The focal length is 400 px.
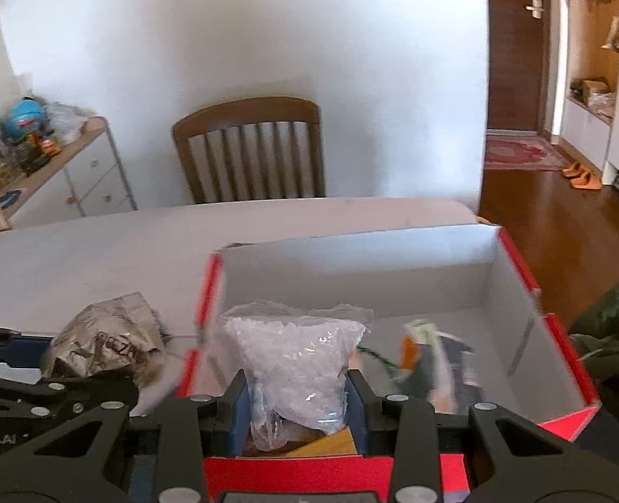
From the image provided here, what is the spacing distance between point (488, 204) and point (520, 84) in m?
1.277

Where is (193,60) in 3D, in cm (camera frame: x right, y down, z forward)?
(-36.1, -61.3, 114.2)

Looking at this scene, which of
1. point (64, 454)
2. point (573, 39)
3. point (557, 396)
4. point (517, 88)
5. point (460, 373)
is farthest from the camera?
point (517, 88)

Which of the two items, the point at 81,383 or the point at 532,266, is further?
the point at 532,266

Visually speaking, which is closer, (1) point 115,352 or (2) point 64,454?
(2) point 64,454

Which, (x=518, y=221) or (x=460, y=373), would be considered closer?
(x=460, y=373)

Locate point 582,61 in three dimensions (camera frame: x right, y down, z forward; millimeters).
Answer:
(1915, -1376, 2128)

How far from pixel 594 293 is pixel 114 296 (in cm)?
172.1

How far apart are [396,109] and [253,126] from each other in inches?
17.80

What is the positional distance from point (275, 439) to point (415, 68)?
123.3 cm

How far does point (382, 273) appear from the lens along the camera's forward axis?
397mm

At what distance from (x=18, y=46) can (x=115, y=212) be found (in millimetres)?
775

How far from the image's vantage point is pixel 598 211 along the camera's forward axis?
6.049ft

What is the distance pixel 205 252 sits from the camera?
0.573m

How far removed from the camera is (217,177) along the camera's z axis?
126.0 cm

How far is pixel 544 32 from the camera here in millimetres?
2240

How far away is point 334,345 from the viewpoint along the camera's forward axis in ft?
0.461

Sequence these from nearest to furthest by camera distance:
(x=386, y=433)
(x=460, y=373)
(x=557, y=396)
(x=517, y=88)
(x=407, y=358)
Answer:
1. (x=386, y=433)
2. (x=557, y=396)
3. (x=460, y=373)
4. (x=407, y=358)
5. (x=517, y=88)

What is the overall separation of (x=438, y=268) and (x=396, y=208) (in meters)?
0.230

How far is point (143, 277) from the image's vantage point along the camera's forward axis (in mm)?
542

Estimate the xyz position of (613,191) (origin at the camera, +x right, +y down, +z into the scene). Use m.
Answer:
(1.901, -0.416, 1.985)

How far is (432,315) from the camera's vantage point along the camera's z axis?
42.2cm

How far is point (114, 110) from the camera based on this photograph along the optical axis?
1235 millimetres
